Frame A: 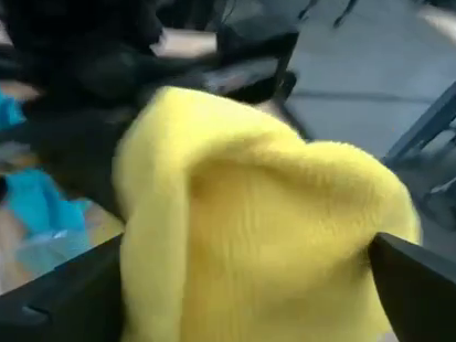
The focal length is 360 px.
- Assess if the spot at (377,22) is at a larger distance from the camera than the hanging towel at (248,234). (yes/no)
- yes
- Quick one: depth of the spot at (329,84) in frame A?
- ~2.77m
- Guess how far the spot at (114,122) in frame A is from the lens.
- ~0.15m
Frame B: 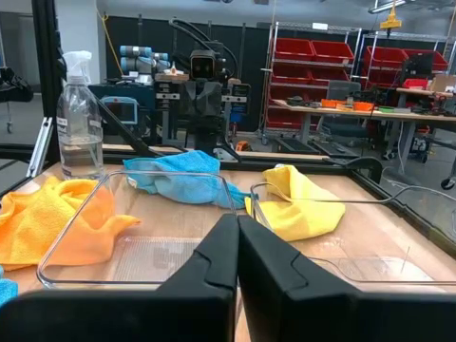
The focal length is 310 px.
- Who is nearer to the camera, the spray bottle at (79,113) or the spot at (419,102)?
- the spray bottle at (79,113)
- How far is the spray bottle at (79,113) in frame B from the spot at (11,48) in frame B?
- ~4.25m
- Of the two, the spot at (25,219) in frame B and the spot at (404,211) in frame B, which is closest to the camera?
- the spot at (25,219) in frame B
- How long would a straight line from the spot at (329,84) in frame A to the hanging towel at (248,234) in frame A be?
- ~2.87m
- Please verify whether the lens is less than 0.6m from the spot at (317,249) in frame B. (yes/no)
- yes
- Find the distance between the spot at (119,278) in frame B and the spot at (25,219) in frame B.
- ~0.15m
